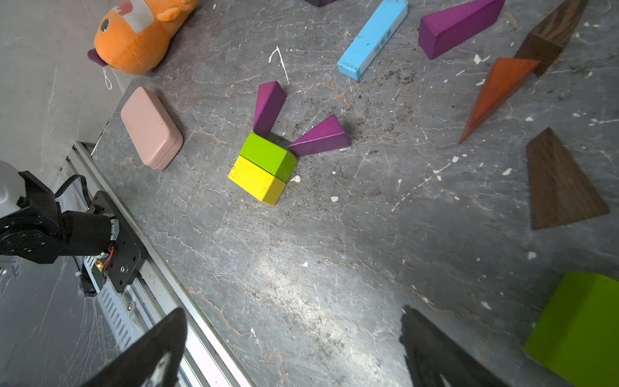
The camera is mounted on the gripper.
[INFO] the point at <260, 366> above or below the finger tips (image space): Below.
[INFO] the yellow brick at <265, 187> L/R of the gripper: Left.
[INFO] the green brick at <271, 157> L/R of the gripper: Left.
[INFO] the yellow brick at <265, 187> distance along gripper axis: 151 millimetres.
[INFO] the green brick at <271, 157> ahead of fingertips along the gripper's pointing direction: 169 millimetres.
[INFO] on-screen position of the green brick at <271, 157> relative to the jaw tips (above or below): Above.
